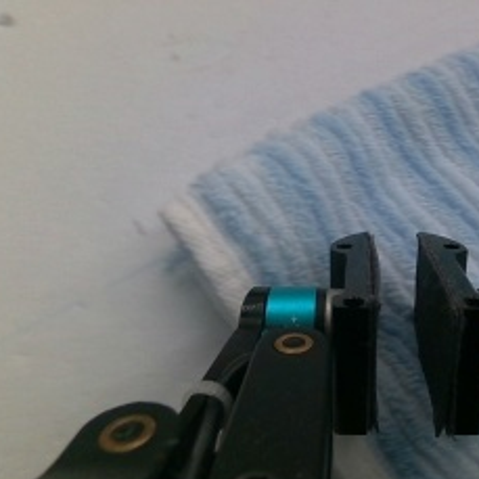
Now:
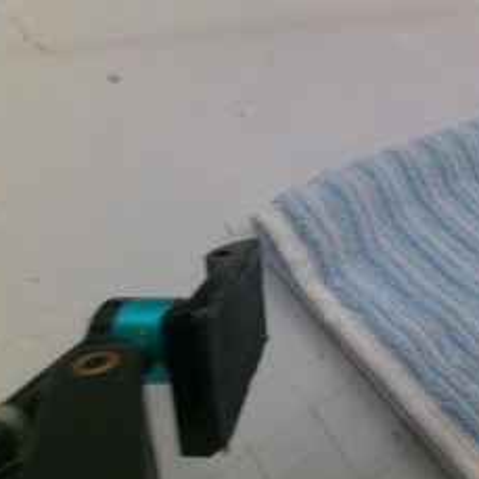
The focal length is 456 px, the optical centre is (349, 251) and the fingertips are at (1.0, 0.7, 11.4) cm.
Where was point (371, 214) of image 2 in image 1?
[340, 193]
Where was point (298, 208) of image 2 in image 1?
[223, 193]
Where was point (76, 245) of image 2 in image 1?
out of view
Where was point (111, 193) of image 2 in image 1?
out of view
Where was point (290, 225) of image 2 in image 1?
[212, 220]
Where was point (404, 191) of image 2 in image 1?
[388, 155]
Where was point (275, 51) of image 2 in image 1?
out of view
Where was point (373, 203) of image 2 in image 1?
[342, 177]
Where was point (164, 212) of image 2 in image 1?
[52, 209]
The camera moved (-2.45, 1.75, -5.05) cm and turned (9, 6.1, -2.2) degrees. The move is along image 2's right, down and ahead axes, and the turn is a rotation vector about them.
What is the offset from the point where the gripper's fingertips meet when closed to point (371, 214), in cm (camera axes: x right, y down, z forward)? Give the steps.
In image 1: (340, 193)
Lens distortion: small
Without the rotation = (340, 193) rotated by (-9, -6.1, 2.2) degrees = (292, 264)
Disparity in x = 292 - 371 = -79 px
Pixels from centre = 292 - 349 = -57 px
Depth = (focal length * move right - pixels from centre * move ahead) / disparity = (456 * (-2.45) - (-57) * (-5.05)) / (-79) = (-1117.2 - 287.85) / (-79) = -1405.05 / (-79) = 17.8 cm
Right of the camera = (x - centre x) * depth / focal length = (371 - 349) * 17.8 / 456 = 0.9 cm
Down from the camera = (y - centre y) * depth / focal length = (214 - 251) * 17.8 / 456 = -1.4 cm
From the fingertips = (right, down, depth) - fingertips = (0.9, -1.4, 17.8) - (1.0, 0.7, 11.4) = (-0.1, -2.1, 6.4) cm
Between the fingers? no
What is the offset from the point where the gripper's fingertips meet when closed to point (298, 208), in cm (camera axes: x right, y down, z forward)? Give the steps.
In image 1: (223, 193)
Lens distortion: small
Without the rotation = (223, 193) rotated by (-9, -6.1, 2.2) degrees = (171, 258)
Disparity in x = 171 - 298 = -127 px
Pixels from centre = 171 - 349 = -178 px
Depth = (focal length * move right - pixels from centre * move ahead) / disparity = (456 * (-2.45) - (-178) * (-5.05)) / (-127) = (-1117.2 - 898.9) / (-127) = -2016.1 / (-127) = 15.9 cm
Right of the camera = (x - centre x) * depth / focal length = (298 - 349) * 15.9 / 456 = -1.8 cm
Down from the camera = (y - centre y) * depth / focal length = (208 - 251) * 15.9 / 456 = -1.5 cm
From the fingertips = (right, down, depth) - fingertips = (-1.8, -1.5, 15.9) - (1.0, 0.7, 11.4) = (-2.8, -2.2, 4.5) cm
Between the fingers? no
